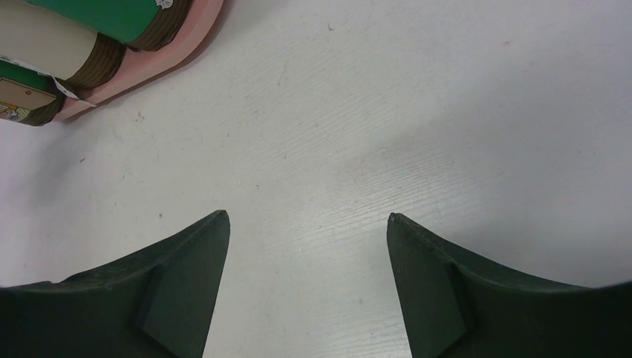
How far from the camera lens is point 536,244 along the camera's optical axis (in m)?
0.190

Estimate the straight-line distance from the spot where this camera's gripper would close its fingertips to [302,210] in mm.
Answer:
118

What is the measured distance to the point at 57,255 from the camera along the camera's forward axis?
0.434 m

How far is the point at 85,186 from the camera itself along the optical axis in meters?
0.422

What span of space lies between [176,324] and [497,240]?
0.188 metres

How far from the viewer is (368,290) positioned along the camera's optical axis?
9.19 inches

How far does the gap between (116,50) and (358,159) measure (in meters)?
0.306

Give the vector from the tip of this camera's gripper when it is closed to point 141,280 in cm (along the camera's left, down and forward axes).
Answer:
(3.7, 0.5, -7.5)

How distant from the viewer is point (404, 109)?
23.7 cm

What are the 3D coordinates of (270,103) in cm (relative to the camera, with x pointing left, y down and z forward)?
(4.0, -6.9, 29.6)

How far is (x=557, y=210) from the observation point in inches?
7.36

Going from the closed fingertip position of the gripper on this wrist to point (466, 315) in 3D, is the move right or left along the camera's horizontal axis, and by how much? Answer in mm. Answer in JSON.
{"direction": "right", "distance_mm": 38}

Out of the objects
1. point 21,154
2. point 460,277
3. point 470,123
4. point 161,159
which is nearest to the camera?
point 460,277

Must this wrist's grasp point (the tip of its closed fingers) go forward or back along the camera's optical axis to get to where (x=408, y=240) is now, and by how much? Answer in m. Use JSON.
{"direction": "back", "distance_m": 0.032}

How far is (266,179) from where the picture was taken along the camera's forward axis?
28.7cm

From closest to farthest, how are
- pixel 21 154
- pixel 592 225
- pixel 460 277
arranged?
pixel 460 277 < pixel 592 225 < pixel 21 154

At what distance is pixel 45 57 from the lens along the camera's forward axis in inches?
12.66

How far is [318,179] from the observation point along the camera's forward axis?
0.863ft

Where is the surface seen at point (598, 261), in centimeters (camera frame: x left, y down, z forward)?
(-15.7, 4.6, 17.6)

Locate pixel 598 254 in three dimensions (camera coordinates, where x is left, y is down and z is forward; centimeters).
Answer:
(-15.7, 4.2, 17.6)

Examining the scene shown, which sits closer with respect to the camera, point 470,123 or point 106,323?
point 106,323

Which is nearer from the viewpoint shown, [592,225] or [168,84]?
[592,225]

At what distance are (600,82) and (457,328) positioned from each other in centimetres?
19.3

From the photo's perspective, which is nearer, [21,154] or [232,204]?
[232,204]

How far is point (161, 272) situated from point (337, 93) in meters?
0.213

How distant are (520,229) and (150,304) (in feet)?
0.665

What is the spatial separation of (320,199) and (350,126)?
6.3 centimetres
